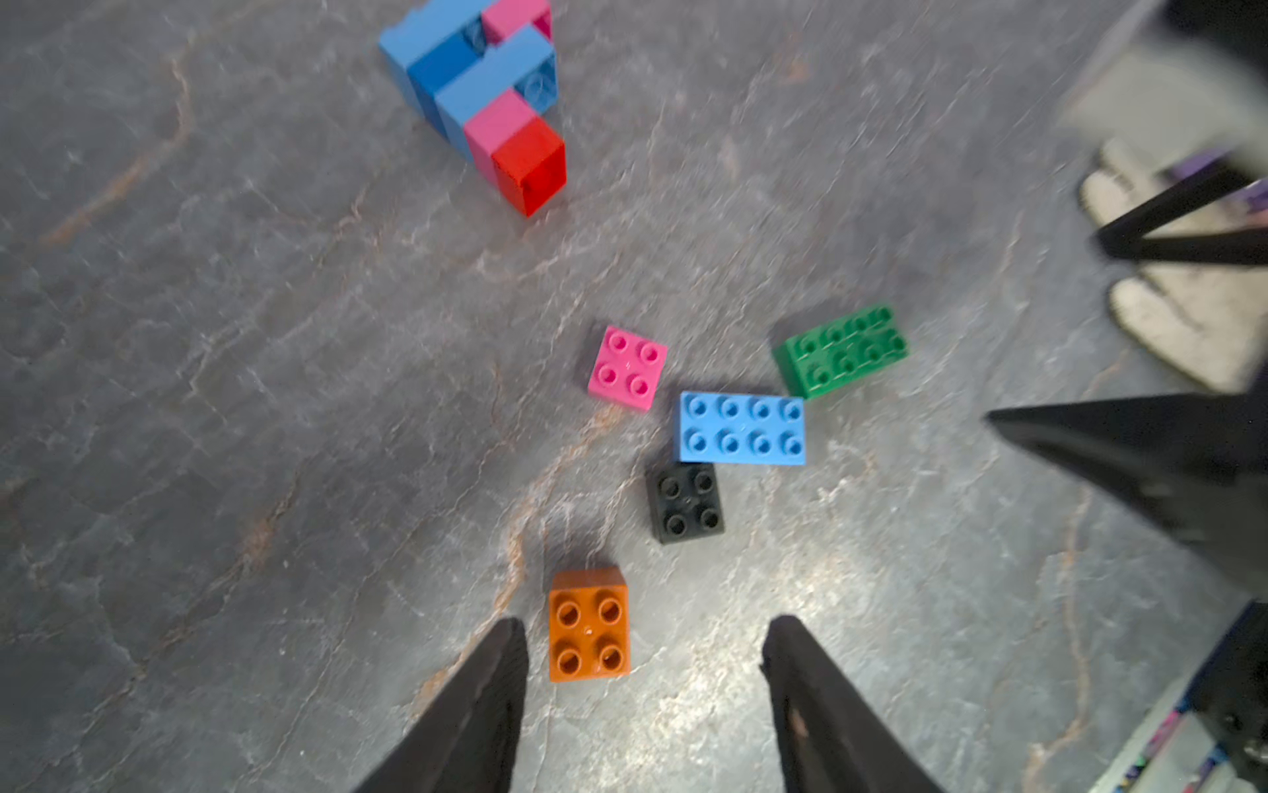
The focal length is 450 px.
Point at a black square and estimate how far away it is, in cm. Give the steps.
Position in the image: (684, 497)
Edges: (651, 506), (719, 494)
Size in pixels = √((719 - 651)² + (506 - 494)²) = 69 px
True size ≈ 3.3 cm
Depth = focal length × true size / size in pixels = 450 × 3.3 / 69 = 21.5 cm
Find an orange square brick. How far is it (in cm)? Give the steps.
Position in the image: (588, 604)
Edges: (550, 626), (629, 623)
Size in pixels = √((629 - 550)² + (626 - 623)²) = 79 px
True size ≈ 3.1 cm
Depth = focal length × true size / size in pixels = 450 × 3.1 / 79 = 17.7 cm
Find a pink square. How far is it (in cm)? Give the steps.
Position in the image: (623, 378)
Edges: (617, 402), (639, 336)
Size in pixels = √((639 - 617)² + (402 - 336)²) = 70 px
True size ≈ 3.2 cm
Depth = focal length × true size / size in pixels = 450 × 3.2 / 70 = 20.6 cm
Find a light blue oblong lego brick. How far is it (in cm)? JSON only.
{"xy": [512, 64], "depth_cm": 22.2}
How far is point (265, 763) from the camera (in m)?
0.188
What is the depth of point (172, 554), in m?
0.196
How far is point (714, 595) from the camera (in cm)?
22.4
